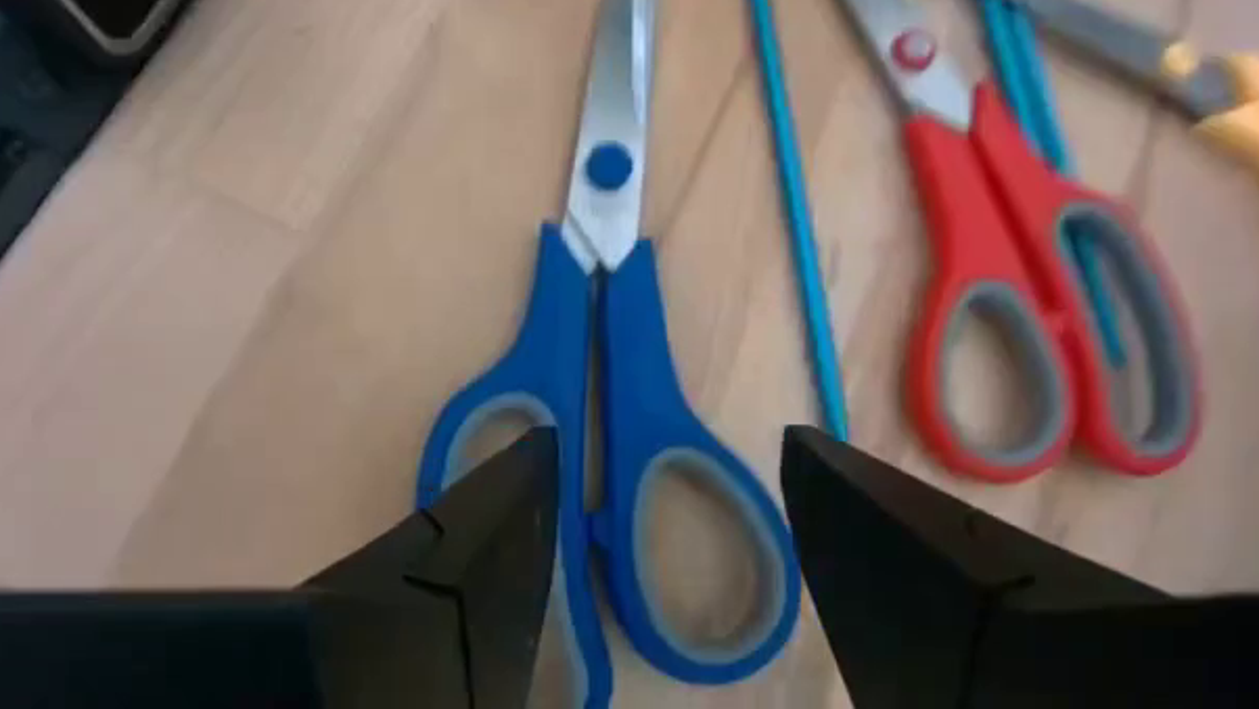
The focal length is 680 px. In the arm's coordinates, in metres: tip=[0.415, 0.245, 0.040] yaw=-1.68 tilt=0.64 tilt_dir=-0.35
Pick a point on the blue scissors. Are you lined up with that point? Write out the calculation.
Blue scissors: at (605, 448)
Going straight down, the gripper lands at: (637, 461)
Gap right in the picture ~ -0.006 m
Gap up in the picture ~ 0.002 m
Picture right, in the arm's axes = (cos(yaw), sin(yaw)) = (cos(-1.68), sin(-1.68)) = (-0.109, -0.994)
Picture up, in the arm's axes = (-sin(yaw), cos(yaw)) = (0.994, -0.109)
Move = gap right * picture right + gap up * picture up = -0.006 * (-0.109, -0.994) + 0.002 * (0.994, -0.109) = (0.003, 0.006) m
Target = tip + move = (0.415, 0.245) + (0.003, 0.006) = (0.418, 0.251) m
Distance to move = sqrt(0.003**2 + 0.006**2) = 0.007 m
Lined up (within 0.02 m)? 0.007 < 0.02, so yes
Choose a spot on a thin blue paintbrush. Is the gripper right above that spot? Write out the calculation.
Thin blue paintbrush: at (793, 191)
Going straight down, the gripper lands at: (637, 461)
Gap right in the picture ~ 0.039 m
Gap up in the picture ~ 0.064 m
Picture right, in the arm's axes = (cos(yaw), sin(yaw)) = (cos(-1.68), sin(-1.68)) = (-0.109, -0.994)
Picture up, in the arm's axes = (-sin(yaw), cos(yaw)) = (0.994, -0.109)
Move = gap right * picture right + gap up * picture up = 0.039 * (-0.109, -0.994) + 0.064 * (0.994, -0.109) = (0.059, -0.046) m
Target = tip + move = (0.415, 0.245) + (0.059, -0.046) = (0.474, 0.199) m
Distance to move = sqrt(0.059**2 + (-0.046)**2) = 0.075 m
Lined up (within 0.02 m)? 0.075 >= 0.02, so no
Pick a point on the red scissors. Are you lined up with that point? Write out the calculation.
Red scissors: at (1023, 239)
Going straight down, the gripper lands at: (637, 461)
Gap right in the picture ~ 0.096 m
Gap up in the picture ~ 0.054 m
Picture right, in the arm's axes = (cos(yaw), sin(yaw)) = (cos(-1.68), sin(-1.68)) = (-0.109, -0.994)
Picture up, in the arm's axes = (-sin(yaw), cos(yaw)) = (0.994, -0.109)
Move = gap right * picture right + gap up * picture up = 0.096 * (-0.109, -0.994) + 0.054 * (0.994, -0.109) = (0.043, -0.101) m
Target = tip + move = (0.415, 0.245) + (0.043, -0.101) = (0.458, 0.144) m
Distance to move = sqrt(0.043**2 + (-0.101)**2) = 0.110 m
Lined up (within 0.02 m)? 0.110 >= 0.02, so no
